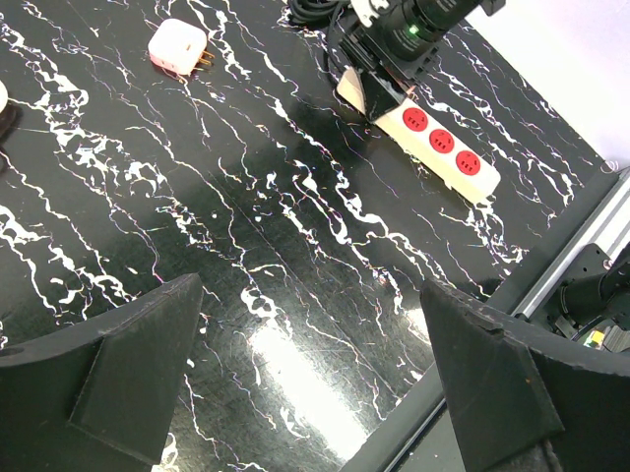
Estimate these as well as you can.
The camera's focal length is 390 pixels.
Measured from the fingertips, the white power strip at [418, 133] is 404 mm away.
Measured from the fingertips, the small cube at [178, 43] is 445 mm away.
